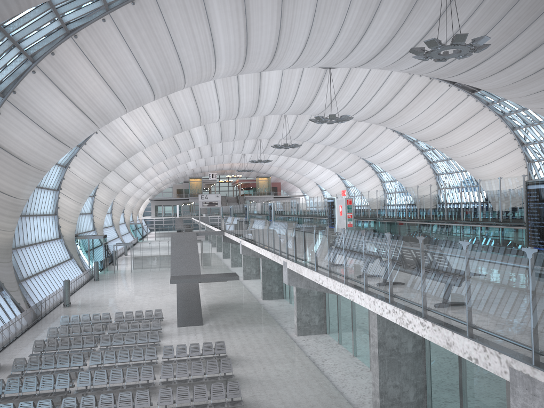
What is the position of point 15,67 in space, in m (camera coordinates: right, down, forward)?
(-11.95, -6.35, 22.02)

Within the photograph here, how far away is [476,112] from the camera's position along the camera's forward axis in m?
48.7

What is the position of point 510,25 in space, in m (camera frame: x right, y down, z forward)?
(14.98, -11.18, 29.70)

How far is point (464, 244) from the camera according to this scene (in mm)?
5192

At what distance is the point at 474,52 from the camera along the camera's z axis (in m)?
24.3

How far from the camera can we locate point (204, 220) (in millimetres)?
55768

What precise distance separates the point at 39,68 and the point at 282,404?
19.6 meters

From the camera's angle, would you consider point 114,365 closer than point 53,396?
No

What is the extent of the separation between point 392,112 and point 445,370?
4052 centimetres

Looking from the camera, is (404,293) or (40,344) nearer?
(404,293)

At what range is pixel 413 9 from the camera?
28.1m

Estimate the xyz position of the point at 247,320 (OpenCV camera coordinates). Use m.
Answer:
(-1.43, 6.76, 27.36)

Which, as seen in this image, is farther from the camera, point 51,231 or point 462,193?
point 51,231

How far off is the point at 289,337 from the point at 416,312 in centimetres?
1801

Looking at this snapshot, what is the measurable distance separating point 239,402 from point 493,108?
4361 cm

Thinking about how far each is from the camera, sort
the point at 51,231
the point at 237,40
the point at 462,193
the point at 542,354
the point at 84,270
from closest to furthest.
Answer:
1. the point at 542,354
2. the point at 462,193
3. the point at 237,40
4. the point at 51,231
5. the point at 84,270

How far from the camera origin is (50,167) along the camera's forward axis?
97.8 feet

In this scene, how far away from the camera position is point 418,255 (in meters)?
6.21

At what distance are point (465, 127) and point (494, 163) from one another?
627 cm

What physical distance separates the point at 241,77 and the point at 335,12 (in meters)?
16.7

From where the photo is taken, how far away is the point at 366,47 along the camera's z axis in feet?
104

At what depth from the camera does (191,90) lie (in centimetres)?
4260

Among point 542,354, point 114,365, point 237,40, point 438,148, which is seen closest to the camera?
point 542,354
